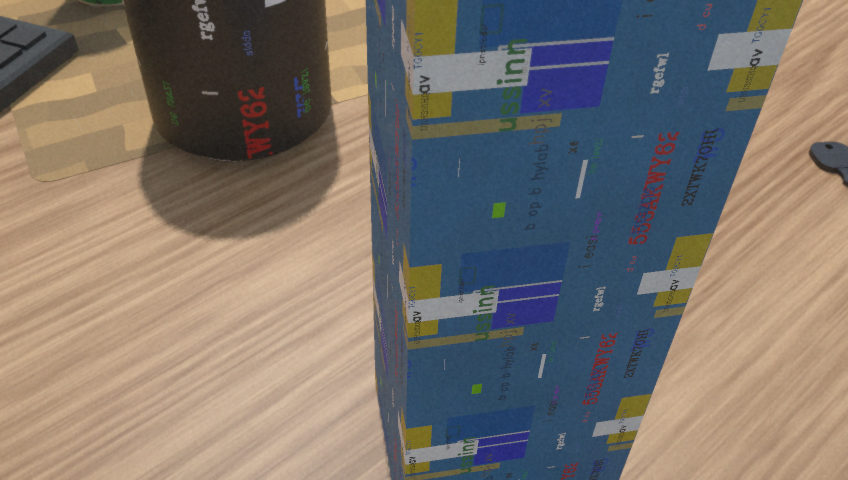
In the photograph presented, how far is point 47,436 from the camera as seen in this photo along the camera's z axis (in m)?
0.284

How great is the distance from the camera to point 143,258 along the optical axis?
1.134 feet

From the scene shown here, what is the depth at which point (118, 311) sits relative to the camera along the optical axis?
32.5cm

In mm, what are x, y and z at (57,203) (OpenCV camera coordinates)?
(-165, -16, 369)

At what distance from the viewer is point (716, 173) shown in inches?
6.43

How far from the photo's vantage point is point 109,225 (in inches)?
14.15

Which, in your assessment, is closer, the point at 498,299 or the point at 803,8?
the point at 498,299

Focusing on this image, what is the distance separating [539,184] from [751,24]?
0.151 ft

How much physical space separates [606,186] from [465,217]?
2.8 centimetres

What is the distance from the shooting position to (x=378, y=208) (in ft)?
0.714

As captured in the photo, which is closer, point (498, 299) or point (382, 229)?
point (498, 299)

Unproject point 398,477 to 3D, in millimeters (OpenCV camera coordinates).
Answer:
(-8, 72, 246)

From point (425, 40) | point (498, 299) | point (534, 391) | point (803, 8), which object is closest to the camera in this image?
point (425, 40)

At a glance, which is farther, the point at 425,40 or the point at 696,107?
the point at 696,107

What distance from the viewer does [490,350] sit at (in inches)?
7.52

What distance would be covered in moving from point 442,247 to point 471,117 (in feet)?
0.104

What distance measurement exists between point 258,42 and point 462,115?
227 millimetres

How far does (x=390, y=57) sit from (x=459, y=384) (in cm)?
8.2

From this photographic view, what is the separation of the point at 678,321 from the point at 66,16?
1.393ft

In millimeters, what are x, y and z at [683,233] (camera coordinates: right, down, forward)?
(55, -1, 174)

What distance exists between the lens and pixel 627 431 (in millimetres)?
230

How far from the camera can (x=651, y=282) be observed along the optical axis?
0.604ft

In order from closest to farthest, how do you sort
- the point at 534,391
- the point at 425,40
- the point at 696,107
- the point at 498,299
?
the point at 425,40 < the point at 696,107 < the point at 498,299 < the point at 534,391
